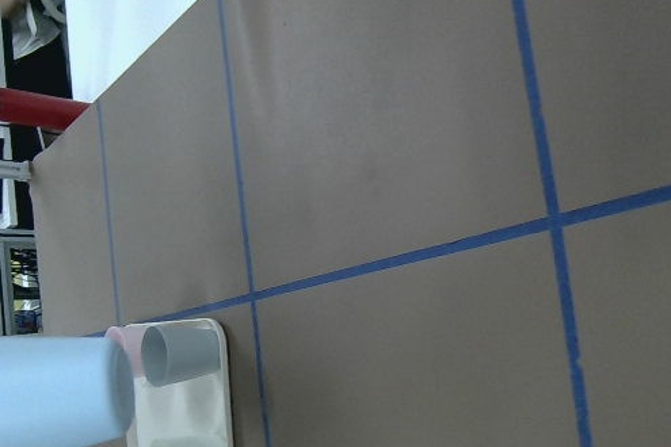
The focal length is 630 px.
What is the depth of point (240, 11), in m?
0.744
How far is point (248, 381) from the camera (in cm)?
76.3
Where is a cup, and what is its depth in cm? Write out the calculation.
Location: (179, 354)
Endpoints: (141, 357), (218, 350)
Size in pixels = √((218 - 141)² + (357 - 350)²) = 77 px
Physical size ≈ 9.9 cm
Distance from the camera = focal length × physical size / size in pixels = 630 × 9.9 / 77 = 81.0 cm
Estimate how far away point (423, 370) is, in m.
0.554
